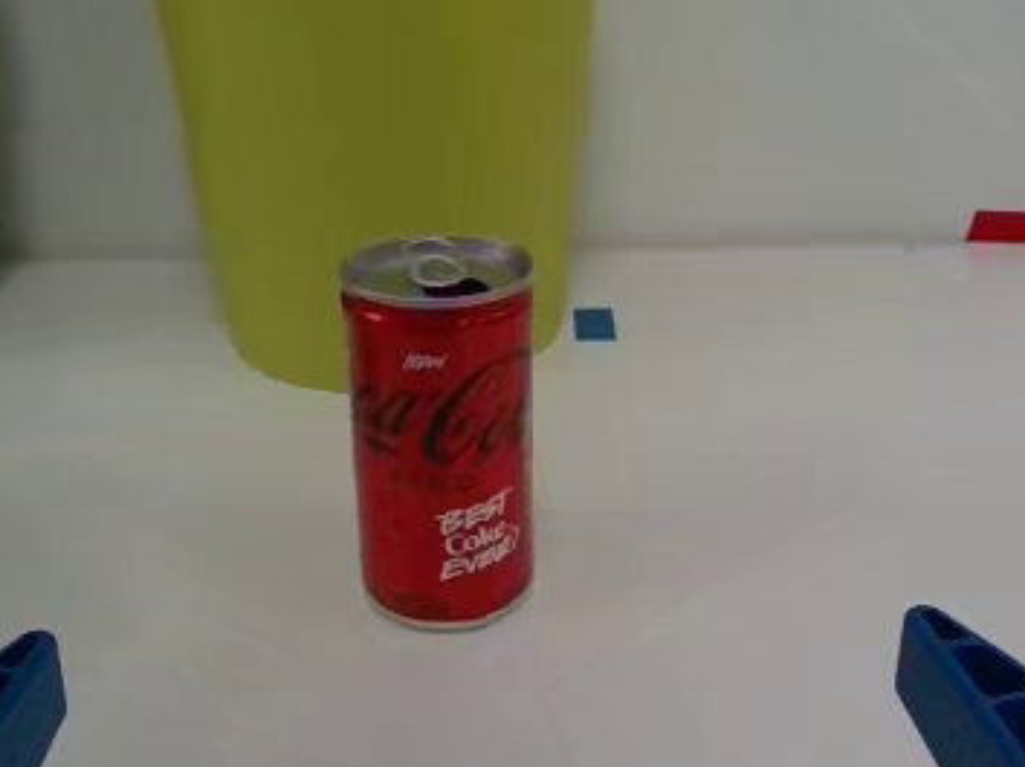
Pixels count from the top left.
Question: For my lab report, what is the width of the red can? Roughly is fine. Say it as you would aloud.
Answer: Five centimetres.

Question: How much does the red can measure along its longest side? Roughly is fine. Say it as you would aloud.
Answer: Eleven centimetres.

